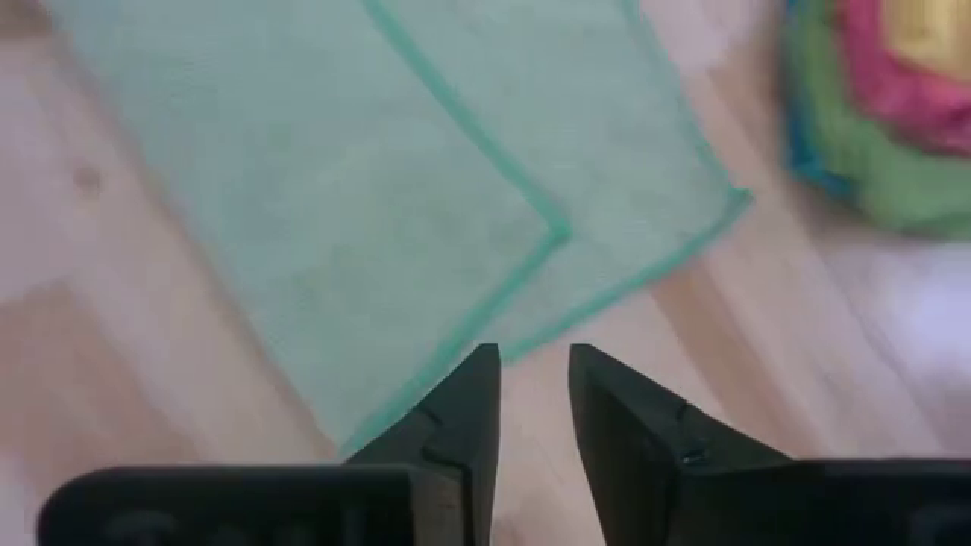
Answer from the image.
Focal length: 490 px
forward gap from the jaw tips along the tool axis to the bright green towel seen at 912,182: 15 cm
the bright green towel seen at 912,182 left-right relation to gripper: right
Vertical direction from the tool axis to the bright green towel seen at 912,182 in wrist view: up
